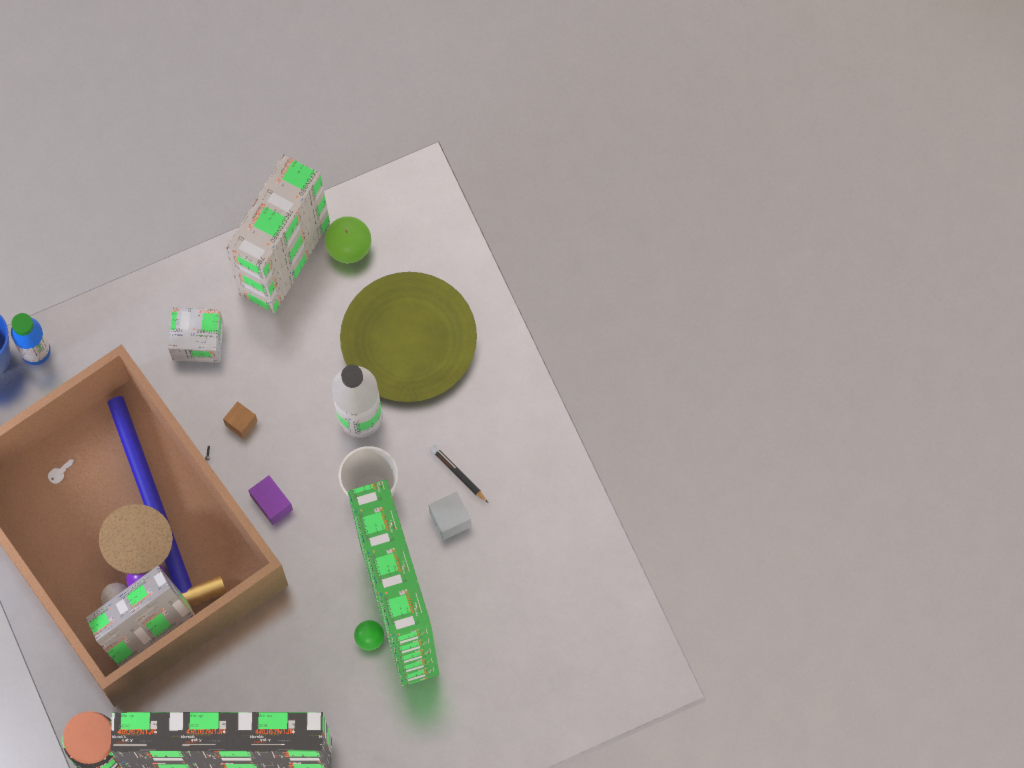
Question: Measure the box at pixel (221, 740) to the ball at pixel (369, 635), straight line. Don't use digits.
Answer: Thirty centimetres.

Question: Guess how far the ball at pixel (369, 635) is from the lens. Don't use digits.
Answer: Four hundred sixty-nine centimetres.

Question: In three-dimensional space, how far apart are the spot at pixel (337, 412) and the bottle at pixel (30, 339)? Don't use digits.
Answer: Forty-five centimetres.

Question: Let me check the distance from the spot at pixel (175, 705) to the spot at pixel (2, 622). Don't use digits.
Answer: Eighty-nine centimetres.

